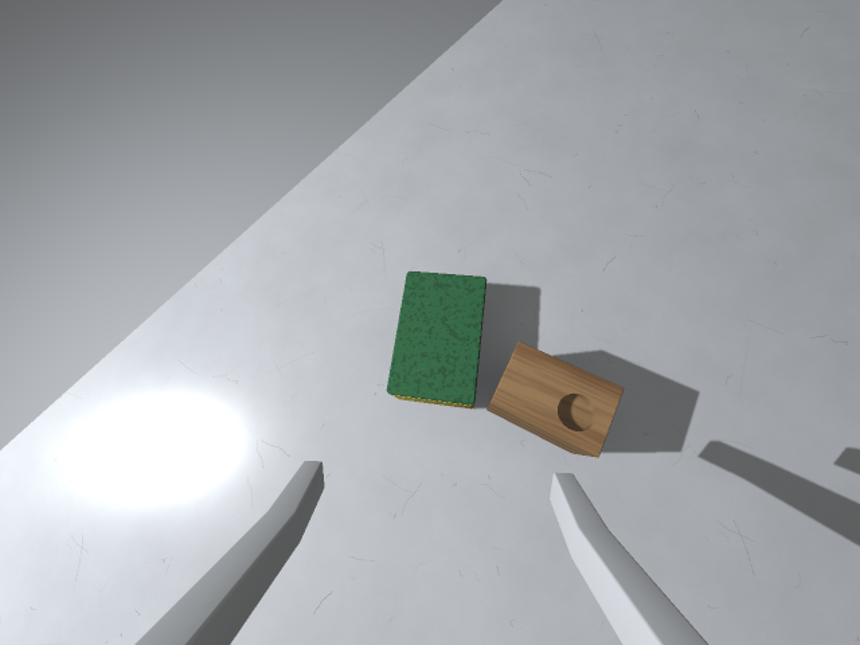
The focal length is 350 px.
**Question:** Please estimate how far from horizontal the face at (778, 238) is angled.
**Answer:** 0 degrees

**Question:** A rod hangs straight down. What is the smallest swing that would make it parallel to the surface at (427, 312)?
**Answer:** 90 degrees

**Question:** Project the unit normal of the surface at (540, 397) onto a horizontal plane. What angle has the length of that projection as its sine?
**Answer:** 0 degrees

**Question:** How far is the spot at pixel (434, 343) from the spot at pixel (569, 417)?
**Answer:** 4 in

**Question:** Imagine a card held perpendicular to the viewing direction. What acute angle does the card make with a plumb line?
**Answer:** 71 degrees

